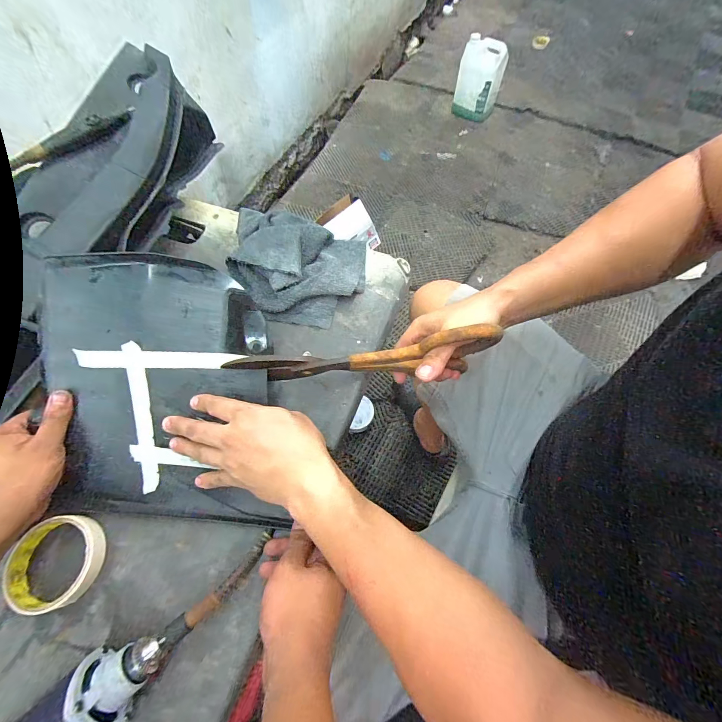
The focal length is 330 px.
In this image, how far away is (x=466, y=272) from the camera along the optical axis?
1259 millimetres

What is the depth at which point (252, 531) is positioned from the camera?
0.345m

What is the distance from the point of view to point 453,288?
0.562 meters

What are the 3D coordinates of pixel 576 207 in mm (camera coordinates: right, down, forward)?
(979, -695, 1473)

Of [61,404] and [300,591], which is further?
[61,404]

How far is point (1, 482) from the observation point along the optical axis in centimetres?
30.5

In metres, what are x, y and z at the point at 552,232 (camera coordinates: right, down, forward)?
(0.822, -0.549, 1.390)

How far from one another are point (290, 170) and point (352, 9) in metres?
0.902

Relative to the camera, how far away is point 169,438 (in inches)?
14.16

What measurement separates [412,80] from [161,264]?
7.135 ft

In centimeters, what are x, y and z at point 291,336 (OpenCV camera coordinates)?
(-9.5, -3.3, 45.0)

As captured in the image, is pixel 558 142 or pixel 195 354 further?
pixel 558 142

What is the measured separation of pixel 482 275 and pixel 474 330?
105.6 centimetres

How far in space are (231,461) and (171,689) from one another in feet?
0.679

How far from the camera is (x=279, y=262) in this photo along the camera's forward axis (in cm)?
45.7

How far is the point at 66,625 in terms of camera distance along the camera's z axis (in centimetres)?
32.4

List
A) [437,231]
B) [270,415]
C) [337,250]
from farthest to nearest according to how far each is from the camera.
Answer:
[437,231]
[337,250]
[270,415]

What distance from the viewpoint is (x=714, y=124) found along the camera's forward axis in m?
1.791

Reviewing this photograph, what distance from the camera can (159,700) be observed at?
0.956 ft

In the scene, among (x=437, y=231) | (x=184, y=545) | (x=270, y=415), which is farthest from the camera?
(x=437, y=231)

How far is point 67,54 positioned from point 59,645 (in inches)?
43.94

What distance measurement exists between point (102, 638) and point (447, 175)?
1.769 metres
